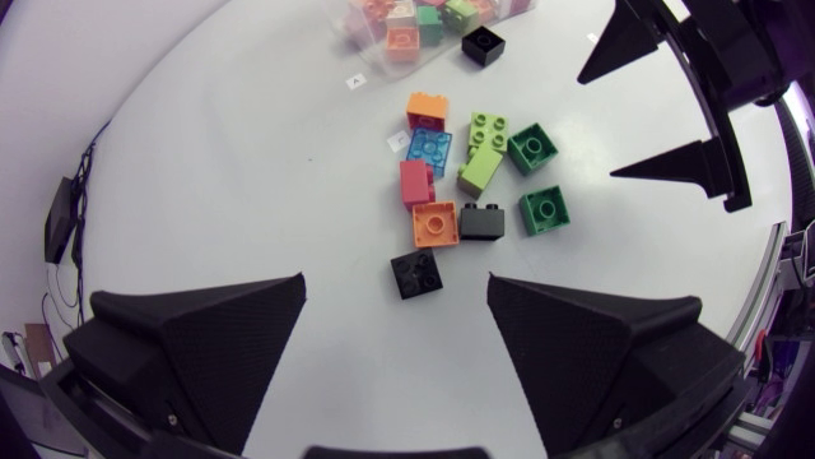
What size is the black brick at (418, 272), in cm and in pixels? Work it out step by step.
Actual size ≈ 3.1 cm
Endpoints: (396, 280), (438, 266)
Size in the image = sqrt((438 - 396)^2 + (280 - 266)^2) = 44 px
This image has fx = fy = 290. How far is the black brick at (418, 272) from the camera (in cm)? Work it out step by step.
Distance = focal length * actual size / size in the image = 290 * 3.1 / 44 = 20.4 cm
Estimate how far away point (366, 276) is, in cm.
22.9
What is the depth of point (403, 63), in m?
0.25
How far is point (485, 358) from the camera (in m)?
0.20
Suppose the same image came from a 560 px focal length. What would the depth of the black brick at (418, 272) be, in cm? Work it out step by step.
Distance = focal length * actual size / size in the image = 560 * 3.1 / 44 = 39.5 cm
